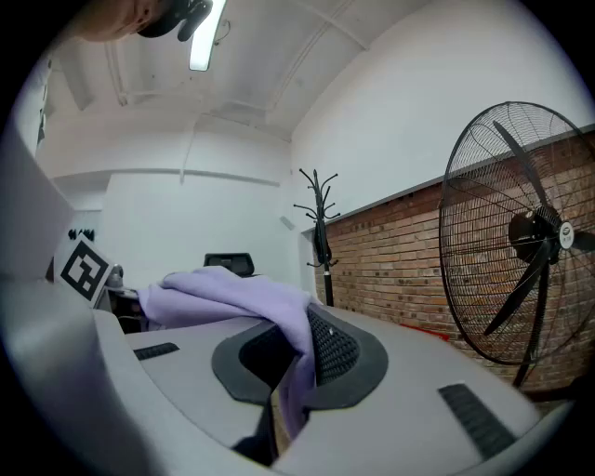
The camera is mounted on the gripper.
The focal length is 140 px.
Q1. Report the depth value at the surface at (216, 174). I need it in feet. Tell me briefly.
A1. Around 4.8 feet.

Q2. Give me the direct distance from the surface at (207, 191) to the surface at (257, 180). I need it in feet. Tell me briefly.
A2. I get 2.1 feet.

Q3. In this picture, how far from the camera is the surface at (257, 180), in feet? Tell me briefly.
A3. It's roughly 5.6 feet from the lens.

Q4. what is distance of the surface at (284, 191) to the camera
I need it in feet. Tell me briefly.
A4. Roughly 6.1 feet.

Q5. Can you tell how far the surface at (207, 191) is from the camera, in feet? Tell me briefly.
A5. Roughly 4.6 feet.

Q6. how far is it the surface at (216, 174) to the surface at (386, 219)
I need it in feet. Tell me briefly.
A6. It's about 6.1 feet.

